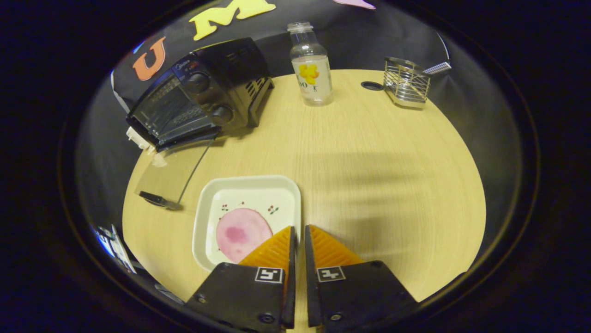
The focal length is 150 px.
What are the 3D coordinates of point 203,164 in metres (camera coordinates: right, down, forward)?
(-0.173, -0.012, 0.239)

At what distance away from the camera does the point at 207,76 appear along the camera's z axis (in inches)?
5.11

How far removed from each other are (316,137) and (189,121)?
11.02 inches

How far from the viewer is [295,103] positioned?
0.268 metres

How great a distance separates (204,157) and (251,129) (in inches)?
4.44

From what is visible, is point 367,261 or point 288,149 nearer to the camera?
point 367,261

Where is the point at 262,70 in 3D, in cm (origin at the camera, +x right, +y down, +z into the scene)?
(-7.9, -26.9, 27.5)

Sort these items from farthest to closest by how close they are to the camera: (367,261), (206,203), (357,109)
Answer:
(357,109), (206,203), (367,261)

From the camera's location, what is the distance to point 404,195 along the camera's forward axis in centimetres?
13.1

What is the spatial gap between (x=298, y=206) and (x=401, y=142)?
0.554 ft

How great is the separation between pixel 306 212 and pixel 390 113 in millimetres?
228

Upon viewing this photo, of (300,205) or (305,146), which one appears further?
(305,146)

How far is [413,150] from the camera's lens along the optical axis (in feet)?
0.511

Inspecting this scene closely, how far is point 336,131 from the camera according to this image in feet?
0.668

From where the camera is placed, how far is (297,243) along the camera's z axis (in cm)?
12.1

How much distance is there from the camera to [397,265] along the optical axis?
0.092 meters

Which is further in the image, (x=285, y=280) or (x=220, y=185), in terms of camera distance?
(x=220, y=185)

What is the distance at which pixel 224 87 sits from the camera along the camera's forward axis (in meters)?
0.159

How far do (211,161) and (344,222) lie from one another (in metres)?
0.238

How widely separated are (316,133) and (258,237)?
171 mm

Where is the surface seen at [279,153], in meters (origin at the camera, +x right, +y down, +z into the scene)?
(-0.024, -0.027, 0.205)

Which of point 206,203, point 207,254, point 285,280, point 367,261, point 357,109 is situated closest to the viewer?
point 285,280

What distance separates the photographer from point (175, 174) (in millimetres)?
252
